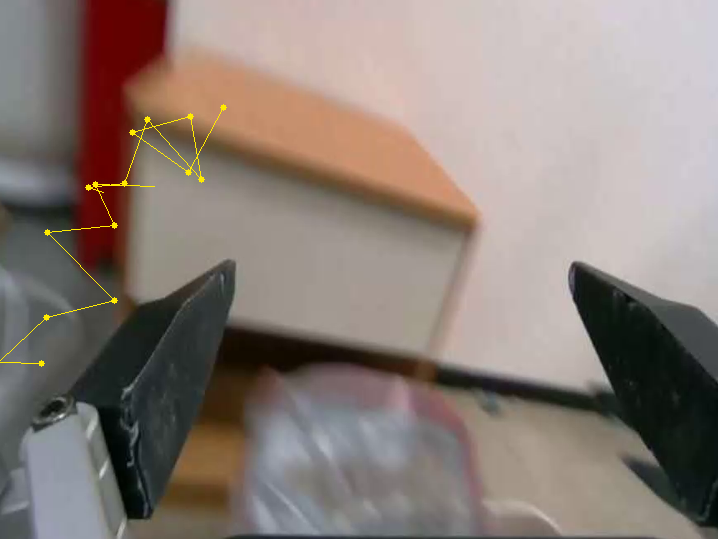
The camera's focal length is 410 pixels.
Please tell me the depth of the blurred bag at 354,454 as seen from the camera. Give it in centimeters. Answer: About 35.1 centimetres.
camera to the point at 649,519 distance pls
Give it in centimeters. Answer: It's about 90.1 centimetres away.
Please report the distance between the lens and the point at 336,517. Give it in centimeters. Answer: It's about 31.9 centimetres away.
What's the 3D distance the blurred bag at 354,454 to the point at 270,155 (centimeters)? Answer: Looks like 22.6 centimetres.
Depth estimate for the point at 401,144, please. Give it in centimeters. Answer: It's 67.4 centimetres away.
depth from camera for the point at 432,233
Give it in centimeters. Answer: I'd estimate 46.9 centimetres.
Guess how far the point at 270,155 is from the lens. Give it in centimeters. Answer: Looks like 40.0 centimetres.
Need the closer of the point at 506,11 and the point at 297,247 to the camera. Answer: the point at 297,247
